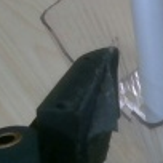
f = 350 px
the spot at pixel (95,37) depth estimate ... 259 mm
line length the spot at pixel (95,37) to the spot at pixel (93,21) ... 14 mm
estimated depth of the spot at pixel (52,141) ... 73 mm
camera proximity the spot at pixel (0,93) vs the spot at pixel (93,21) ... the spot at pixel (93,21)
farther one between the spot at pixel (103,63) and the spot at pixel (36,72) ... the spot at pixel (36,72)
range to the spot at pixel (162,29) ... 220 mm
